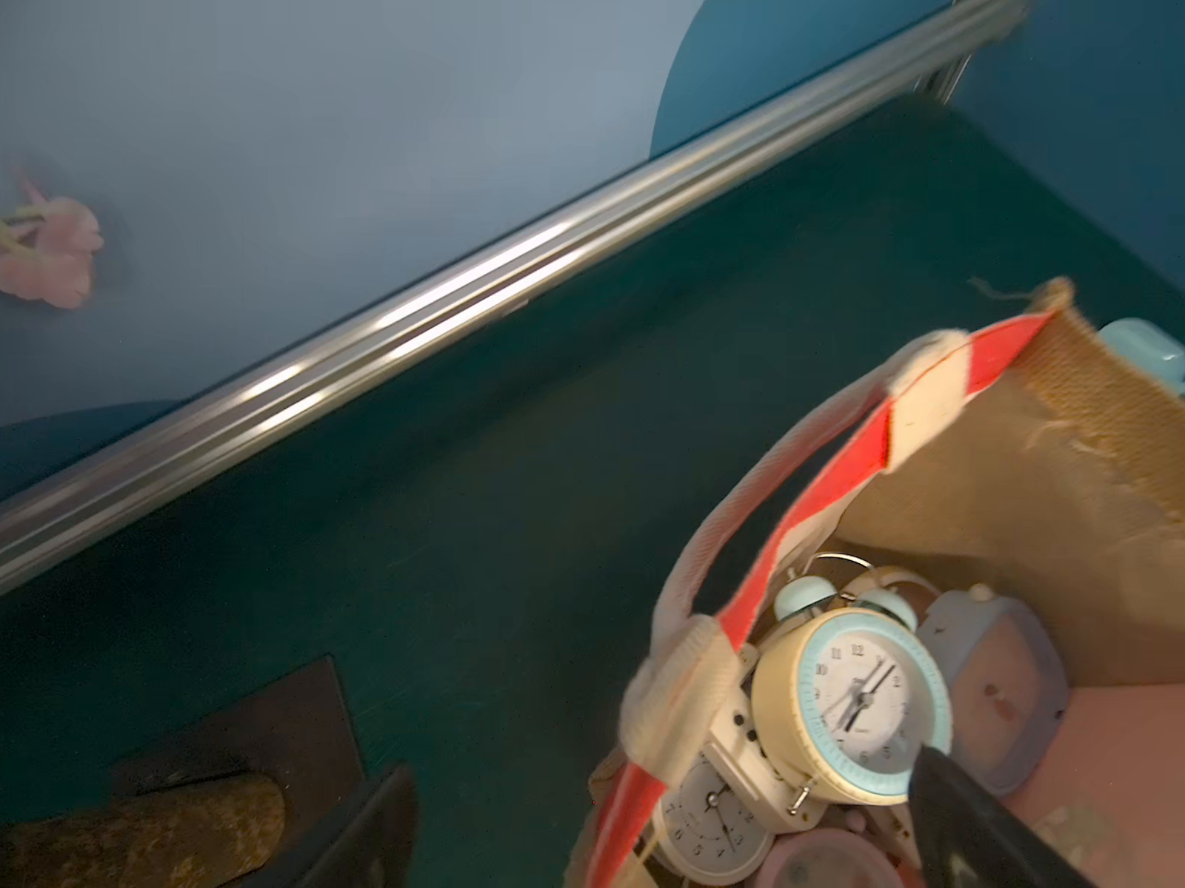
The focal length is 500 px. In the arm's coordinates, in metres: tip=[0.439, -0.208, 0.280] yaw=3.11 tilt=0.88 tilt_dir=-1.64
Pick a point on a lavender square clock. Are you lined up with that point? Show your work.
Lavender square clock: at (995, 692)
Spot straight below the gripper: (639, 700)
Offset right in the image ~ 0.211 m
Offset up in the image ~ 0.005 m
Image right, in the arm's axes = (cos(yaw), sin(yaw)) = (cos(3.11), sin(3.11)) = (-1.000, 0.032)
Image up, in the arm's axes = (-sin(yaw), cos(yaw)) = (-0.032, -1.000)
Move = offset right * image right + offset up * image up = 0.211 * (-1.000, 0.032) + 0.005 * (-0.032, -1.000) = (-0.211, 0.002) m
New position = tip + move = (0.439, -0.208) + (-0.211, 0.002) = (0.228, -0.206) m
Length of the move = sqrt((-0.211)**2 + 0.002**2) = 0.211 m
Lined up (within 0.02 m)? 0.211 >= 0.02, so no
